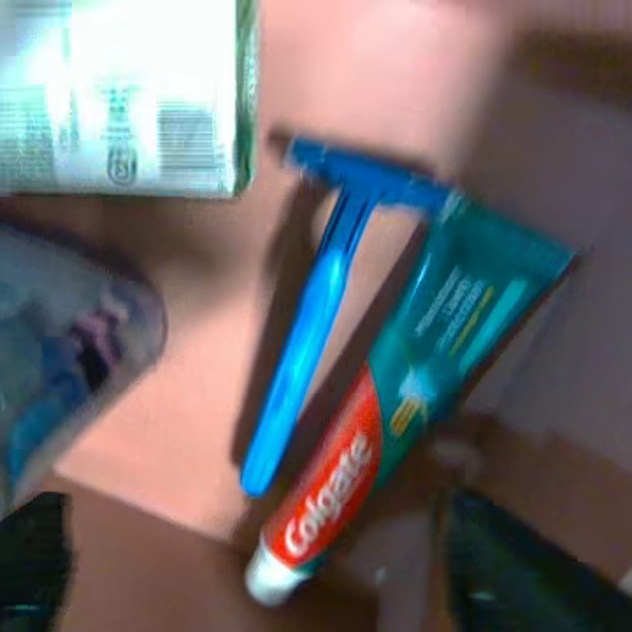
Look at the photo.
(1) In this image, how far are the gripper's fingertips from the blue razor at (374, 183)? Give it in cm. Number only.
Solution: 8.7
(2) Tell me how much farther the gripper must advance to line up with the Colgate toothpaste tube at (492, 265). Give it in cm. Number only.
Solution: 6.5
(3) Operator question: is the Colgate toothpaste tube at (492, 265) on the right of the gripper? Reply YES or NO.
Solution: YES
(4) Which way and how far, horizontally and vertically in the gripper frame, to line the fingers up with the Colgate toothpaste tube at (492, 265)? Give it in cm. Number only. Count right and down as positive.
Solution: (6.4, -2.0)
